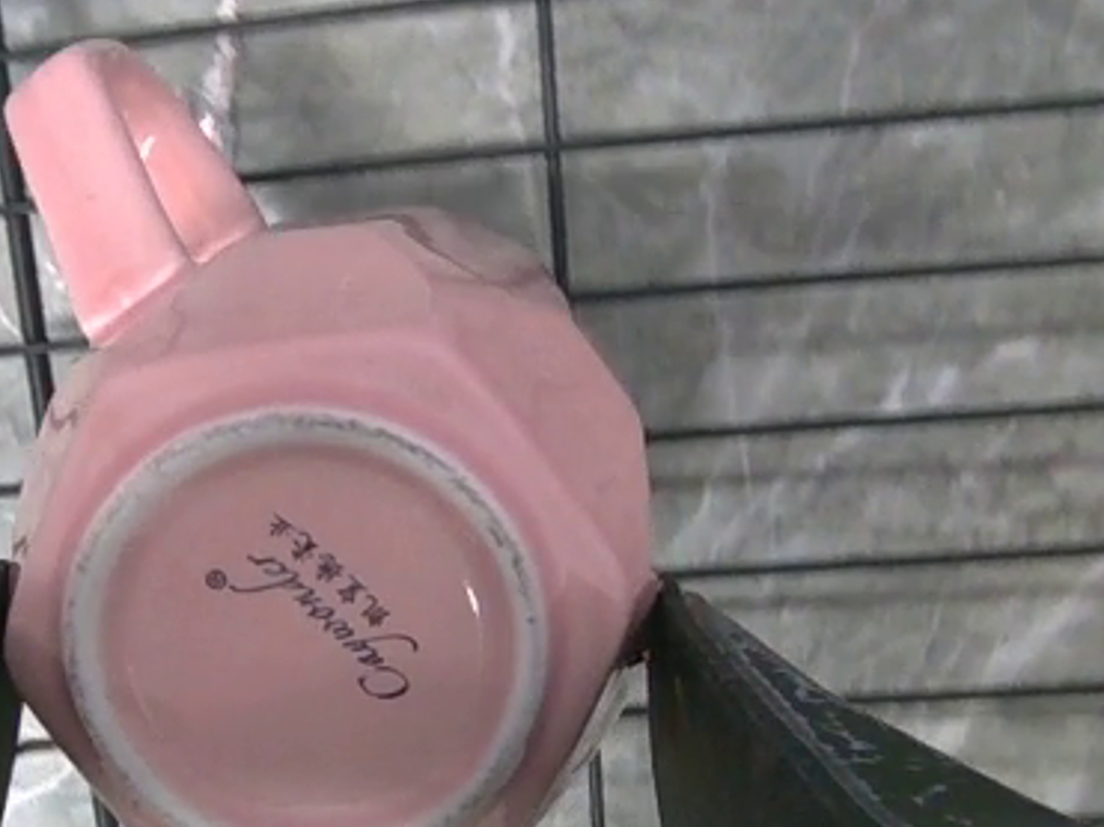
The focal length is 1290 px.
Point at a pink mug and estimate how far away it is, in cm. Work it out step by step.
Pixel: (334, 584)
Opposite edges: (31, 468), (644, 468)
Size in pixels = 644 − 31 = 613 px
Physical size ≈ 6.4 cm
Distance = focal length × physical size ÷ size in pixels = 1290 × 6.4 ÷ 613 = 13.5 cm
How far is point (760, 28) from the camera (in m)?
0.236
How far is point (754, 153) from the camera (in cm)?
24.1
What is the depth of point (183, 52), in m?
0.249
